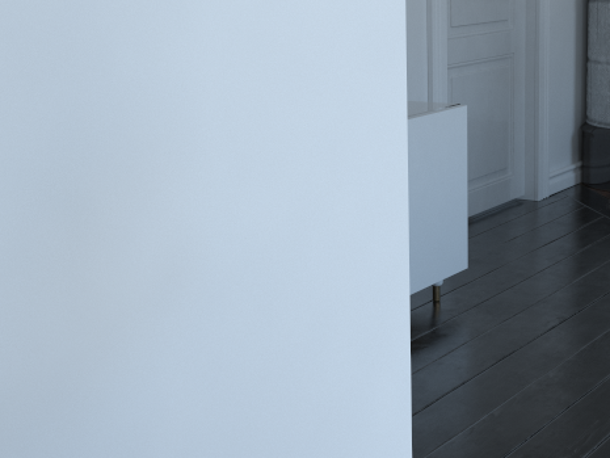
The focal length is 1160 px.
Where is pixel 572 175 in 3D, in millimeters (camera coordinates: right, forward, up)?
(1463, 6274, 295)

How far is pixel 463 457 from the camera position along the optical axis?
2.99 meters

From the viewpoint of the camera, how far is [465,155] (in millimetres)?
4189

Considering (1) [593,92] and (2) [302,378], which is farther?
(1) [593,92]

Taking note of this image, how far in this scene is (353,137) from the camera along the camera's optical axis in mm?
623

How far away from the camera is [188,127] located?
518 mm

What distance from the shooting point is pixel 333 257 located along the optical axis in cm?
62

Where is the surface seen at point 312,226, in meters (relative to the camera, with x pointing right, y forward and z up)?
(0.00, 0.60, 0.00)

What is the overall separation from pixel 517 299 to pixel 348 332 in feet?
12.3

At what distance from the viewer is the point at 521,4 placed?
5732 mm

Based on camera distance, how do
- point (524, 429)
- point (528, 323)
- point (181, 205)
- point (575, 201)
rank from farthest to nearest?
point (575, 201) → point (528, 323) → point (524, 429) → point (181, 205)

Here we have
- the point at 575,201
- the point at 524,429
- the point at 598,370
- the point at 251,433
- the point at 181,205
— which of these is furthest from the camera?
the point at 575,201

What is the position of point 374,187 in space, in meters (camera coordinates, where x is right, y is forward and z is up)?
(0.04, 0.65, 0.02)

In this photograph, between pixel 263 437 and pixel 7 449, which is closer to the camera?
pixel 7 449

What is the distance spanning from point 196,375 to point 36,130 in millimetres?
151

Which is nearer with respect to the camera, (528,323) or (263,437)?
(263,437)

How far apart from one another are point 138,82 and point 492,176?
5.32m

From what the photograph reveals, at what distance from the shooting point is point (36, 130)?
1.47 feet

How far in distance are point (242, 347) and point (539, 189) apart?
553cm

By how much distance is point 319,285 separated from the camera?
0.61m

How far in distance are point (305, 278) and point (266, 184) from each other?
6 cm

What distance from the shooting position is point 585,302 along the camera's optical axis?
424cm

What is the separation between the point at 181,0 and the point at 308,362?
211mm
